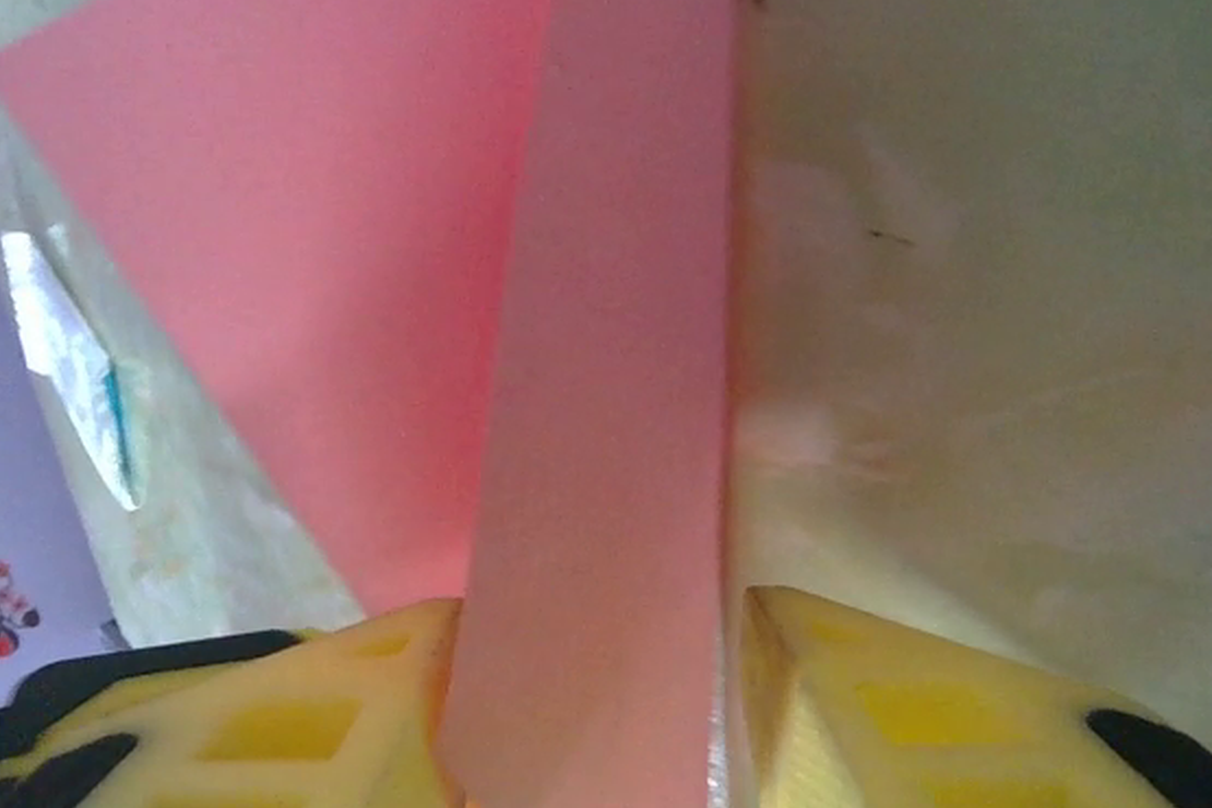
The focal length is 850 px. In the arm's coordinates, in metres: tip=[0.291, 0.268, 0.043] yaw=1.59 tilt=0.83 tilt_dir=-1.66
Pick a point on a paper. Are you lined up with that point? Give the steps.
Paper: pixel (450, 62)
Going straight down, the gripper lands at: (769, 520)
Error right in the picture ≈ -0.050 m
Error up in the picture ≈ 0.057 m
Picture right, in the arm's axes = (cos(yaw), sin(yaw)) = (cos(1.59), sin(1.59)) = (-0.019, 1.000)
Picture up, in the arm's axes = (-sin(yaw), cos(yaw)) = (-1.000, -0.019)
Move = error right × picture right + error up × picture up = -0.050 × (-0.019, 1.000) + 0.057 × (-1.000, -0.019) = (-0.056, -0.051) m
Target = tip + move = (0.291, 0.268) + (-0.056, -0.051) = (0.235, 0.217) m
Distance to move = √((-0.056)² + (-0.051)²) = 0.076 m
Lined up (within 0.02 m)? 0.076 ≥ 0.02, so no
